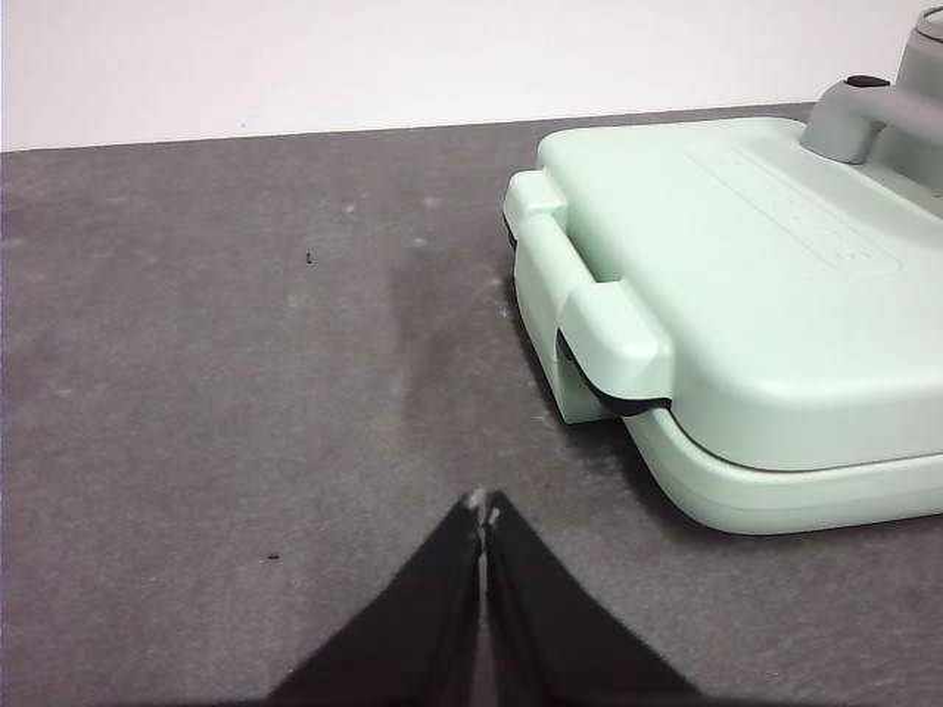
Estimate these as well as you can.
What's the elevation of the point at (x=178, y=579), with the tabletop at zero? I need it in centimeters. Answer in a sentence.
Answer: It's 0.0 cm up.
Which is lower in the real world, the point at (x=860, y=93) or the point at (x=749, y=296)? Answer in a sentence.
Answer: It's the point at (x=749, y=296).
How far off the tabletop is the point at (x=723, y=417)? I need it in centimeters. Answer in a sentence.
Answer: It's 7.2 cm up.
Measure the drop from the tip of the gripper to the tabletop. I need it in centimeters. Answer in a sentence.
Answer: I'd estimate 11.1 cm.
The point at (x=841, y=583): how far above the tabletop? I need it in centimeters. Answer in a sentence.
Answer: It's 0.0 cm up.
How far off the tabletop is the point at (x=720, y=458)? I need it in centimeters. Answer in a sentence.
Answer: Its height is 5.5 cm.
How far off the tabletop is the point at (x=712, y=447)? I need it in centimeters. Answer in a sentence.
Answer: Its height is 6.0 cm.
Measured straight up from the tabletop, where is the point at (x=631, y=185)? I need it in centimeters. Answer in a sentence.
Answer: It's 8.8 cm up.
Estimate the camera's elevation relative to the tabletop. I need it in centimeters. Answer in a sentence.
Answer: The camera is at 20.7 cm.
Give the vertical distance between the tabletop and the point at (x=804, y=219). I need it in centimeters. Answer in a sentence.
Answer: It's 9.0 cm up.
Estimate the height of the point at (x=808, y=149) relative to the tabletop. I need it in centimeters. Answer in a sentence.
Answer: It's 9.0 cm up.
